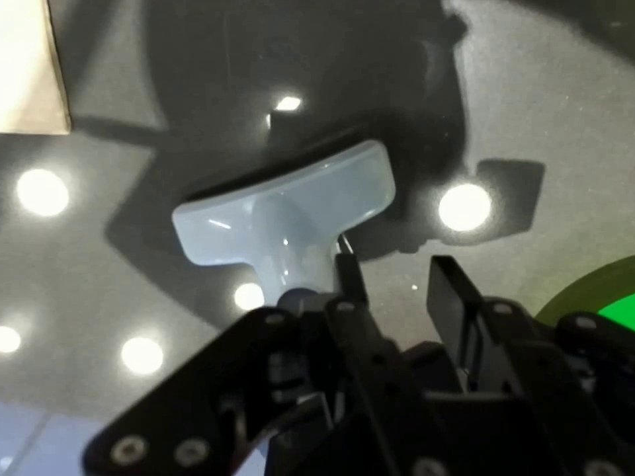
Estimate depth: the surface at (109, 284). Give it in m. 0.226 metres or so.
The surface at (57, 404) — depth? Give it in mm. It's about 263 millimetres away.
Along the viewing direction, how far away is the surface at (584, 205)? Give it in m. 0.196 metres.
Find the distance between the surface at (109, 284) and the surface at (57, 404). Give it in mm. The distance is about 90 millimetres.
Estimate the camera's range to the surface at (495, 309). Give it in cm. 12.9 centimetres from the camera.
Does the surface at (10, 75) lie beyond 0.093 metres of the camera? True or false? true
